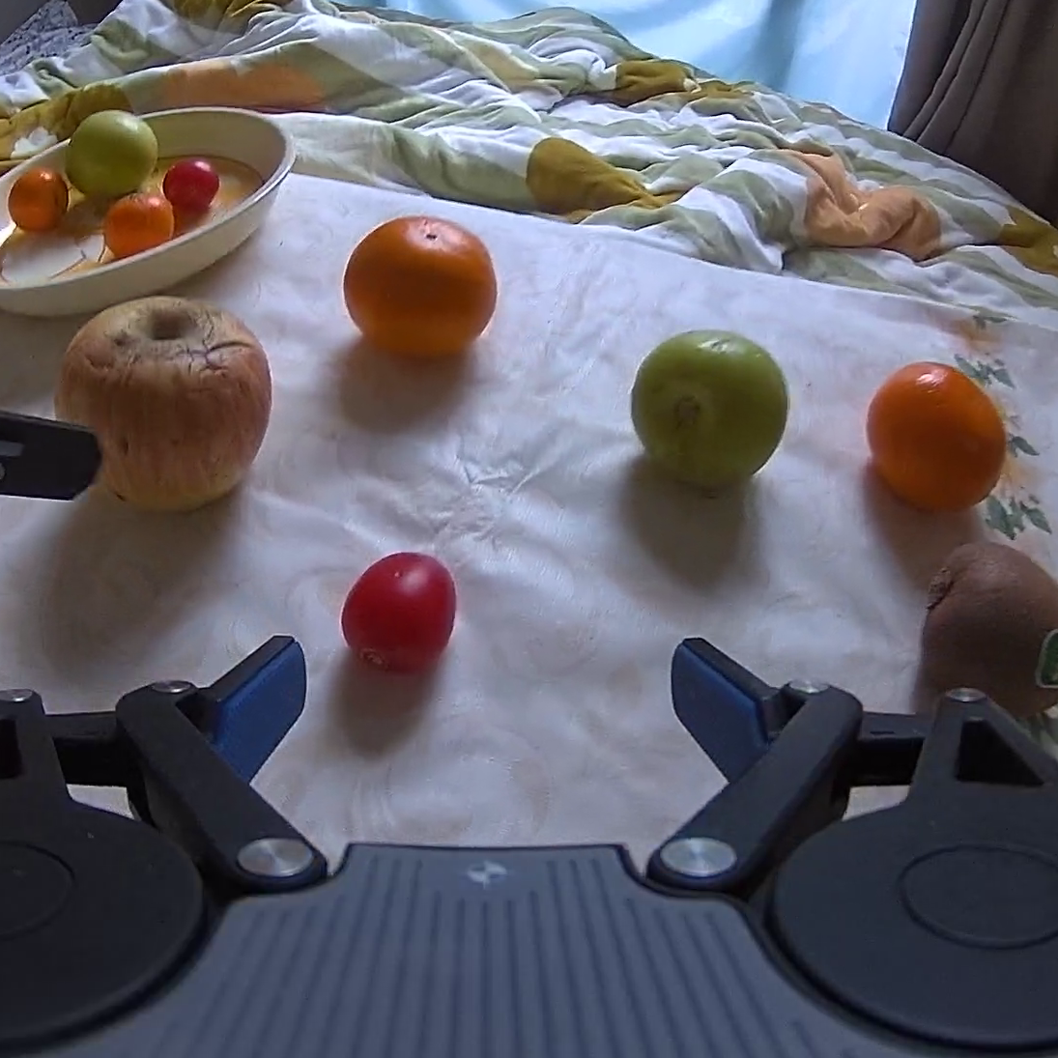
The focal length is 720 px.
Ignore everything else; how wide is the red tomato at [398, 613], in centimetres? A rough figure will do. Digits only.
3

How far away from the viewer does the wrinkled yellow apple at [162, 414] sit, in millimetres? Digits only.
183

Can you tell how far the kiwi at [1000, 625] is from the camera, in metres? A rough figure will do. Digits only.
0.16

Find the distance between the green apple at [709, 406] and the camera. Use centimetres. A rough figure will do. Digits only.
21

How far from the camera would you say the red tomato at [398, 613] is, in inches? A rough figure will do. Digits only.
7

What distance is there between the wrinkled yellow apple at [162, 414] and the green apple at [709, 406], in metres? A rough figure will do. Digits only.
0.16

